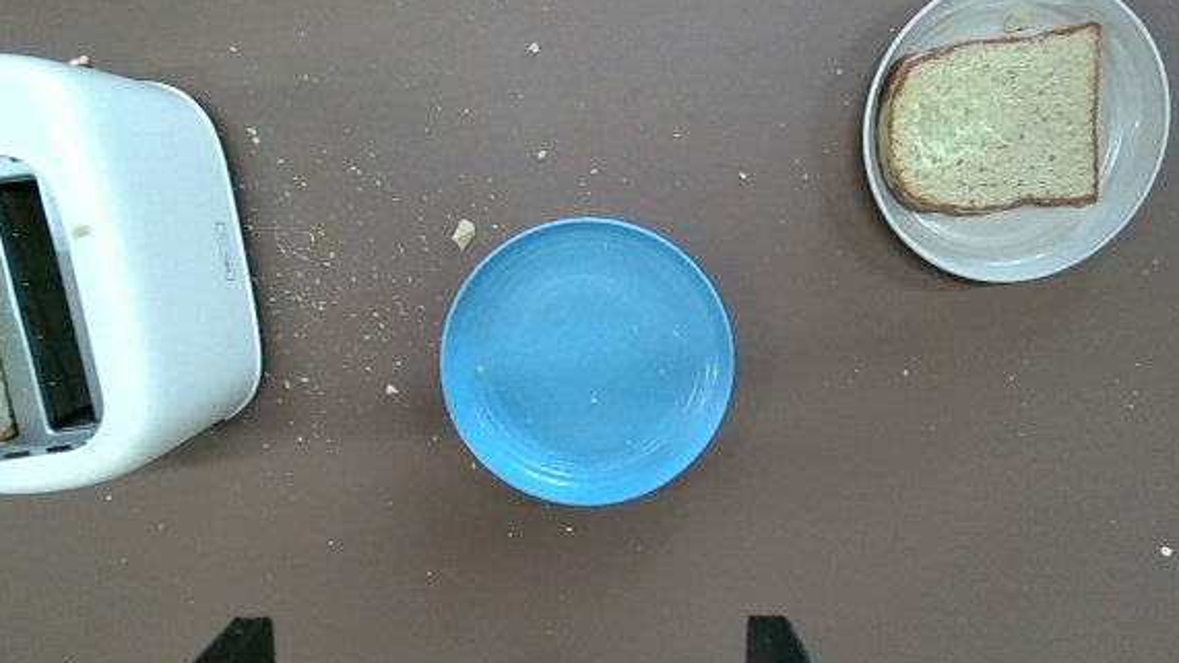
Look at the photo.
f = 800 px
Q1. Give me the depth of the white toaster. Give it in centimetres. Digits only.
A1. 40.1

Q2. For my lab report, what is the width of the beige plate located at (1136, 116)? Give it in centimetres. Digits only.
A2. 19.8

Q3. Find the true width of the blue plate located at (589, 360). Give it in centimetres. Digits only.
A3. 19.8

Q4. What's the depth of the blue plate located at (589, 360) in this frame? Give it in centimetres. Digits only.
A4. 55.7

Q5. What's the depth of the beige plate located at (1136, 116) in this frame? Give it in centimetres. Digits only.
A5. 51.5

